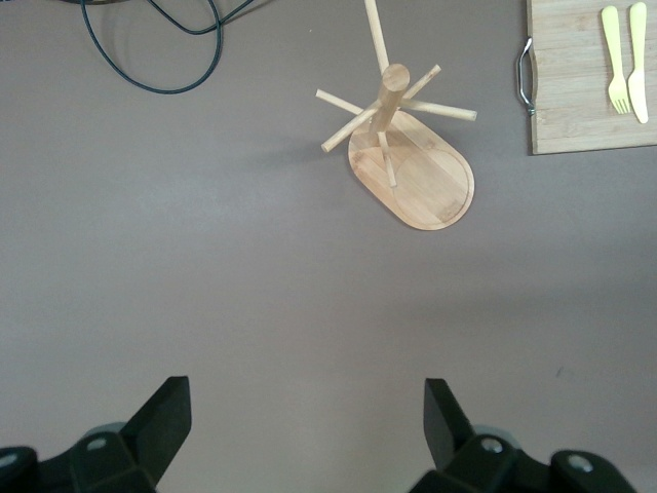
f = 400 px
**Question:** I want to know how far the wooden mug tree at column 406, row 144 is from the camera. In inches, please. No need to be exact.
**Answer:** approx. 25 inches

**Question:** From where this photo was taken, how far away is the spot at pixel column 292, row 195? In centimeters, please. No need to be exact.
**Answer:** approx. 65 centimeters

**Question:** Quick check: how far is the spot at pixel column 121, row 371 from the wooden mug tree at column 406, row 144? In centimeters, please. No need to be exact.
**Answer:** approx. 62 centimeters

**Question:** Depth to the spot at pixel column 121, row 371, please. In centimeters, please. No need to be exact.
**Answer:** approx. 69 centimeters

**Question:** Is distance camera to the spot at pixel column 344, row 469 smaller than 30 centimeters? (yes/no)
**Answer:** no

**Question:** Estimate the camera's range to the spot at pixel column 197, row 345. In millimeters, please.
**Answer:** approx. 682 millimeters

